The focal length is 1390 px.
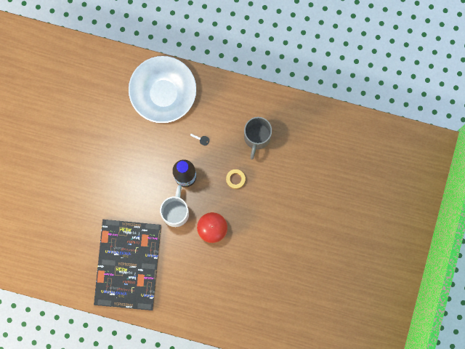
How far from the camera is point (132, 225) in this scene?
377.7 cm

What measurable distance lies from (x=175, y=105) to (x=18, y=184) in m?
0.481

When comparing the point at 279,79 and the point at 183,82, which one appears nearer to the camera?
the point at 183,82

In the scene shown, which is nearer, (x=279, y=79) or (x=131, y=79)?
(x=131, y=79)

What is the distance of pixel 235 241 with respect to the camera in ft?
12.419

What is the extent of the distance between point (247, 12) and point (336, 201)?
1.139m

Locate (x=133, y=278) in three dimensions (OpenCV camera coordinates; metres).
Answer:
(-0.268, 0.282, 3.761)

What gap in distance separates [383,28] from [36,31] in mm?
1367

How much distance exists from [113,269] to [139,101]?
1.517 feet

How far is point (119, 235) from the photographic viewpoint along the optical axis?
12.382ft

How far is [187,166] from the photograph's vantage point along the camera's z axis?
3.575 metres

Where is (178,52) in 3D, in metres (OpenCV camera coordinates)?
(-0.183, -0.412, 4.707)

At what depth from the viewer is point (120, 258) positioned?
3.767m

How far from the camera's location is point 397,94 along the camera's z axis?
4.691m

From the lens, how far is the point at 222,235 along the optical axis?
373.1cm

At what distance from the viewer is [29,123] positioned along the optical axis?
382.1 centimetres

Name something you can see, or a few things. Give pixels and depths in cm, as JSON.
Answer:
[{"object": "bottle", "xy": [184, 173], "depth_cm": 360.3}, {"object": "book", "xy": [127, 265], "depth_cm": 376.5}]
